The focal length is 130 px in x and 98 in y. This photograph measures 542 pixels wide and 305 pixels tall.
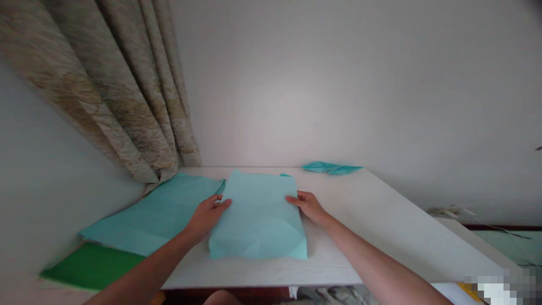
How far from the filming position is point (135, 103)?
0.29 m

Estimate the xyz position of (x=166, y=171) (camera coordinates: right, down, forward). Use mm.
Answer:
(-358, 110, 466)

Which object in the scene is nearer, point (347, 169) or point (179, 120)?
point (179, 120)

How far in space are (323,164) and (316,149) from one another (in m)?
0.10

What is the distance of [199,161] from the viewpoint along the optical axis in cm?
61.1

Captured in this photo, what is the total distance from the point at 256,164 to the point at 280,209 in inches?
12.07

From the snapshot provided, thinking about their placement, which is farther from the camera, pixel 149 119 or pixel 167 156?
pixel 167 156

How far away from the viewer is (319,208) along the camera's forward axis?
1.127 feet

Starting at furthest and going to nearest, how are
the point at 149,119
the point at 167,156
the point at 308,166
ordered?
the point at 308,166 → the point at 167,156 → the point at 149,119

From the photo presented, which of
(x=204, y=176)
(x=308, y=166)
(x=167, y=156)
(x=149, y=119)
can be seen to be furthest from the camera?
(x=308, y=166)

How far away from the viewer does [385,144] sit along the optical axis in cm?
69.0

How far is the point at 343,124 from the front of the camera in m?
0.64

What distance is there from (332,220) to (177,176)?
0.59 metres

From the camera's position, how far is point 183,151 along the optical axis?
549 millimetres

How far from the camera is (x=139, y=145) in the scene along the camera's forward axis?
36.2cm

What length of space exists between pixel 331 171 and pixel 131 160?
699 mm

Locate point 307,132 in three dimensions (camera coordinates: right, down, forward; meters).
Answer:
(0.188, -0.098, 0.606)

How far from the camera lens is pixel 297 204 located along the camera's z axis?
0.36m

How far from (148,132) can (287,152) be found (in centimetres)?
49.7

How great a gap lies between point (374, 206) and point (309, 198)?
0.24 meters

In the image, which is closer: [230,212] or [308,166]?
[230,212]

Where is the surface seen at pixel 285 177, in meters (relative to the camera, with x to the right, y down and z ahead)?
(0.062, 0.129, 0.436)

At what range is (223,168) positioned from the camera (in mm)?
618
